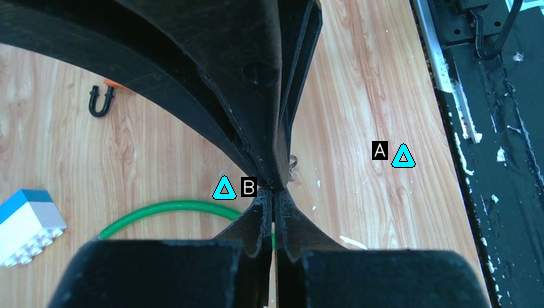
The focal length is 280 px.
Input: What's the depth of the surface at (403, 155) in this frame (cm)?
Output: 28.8
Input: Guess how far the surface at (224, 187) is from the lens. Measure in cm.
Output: 31.1
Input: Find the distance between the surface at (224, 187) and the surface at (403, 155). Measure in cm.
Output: 19.4
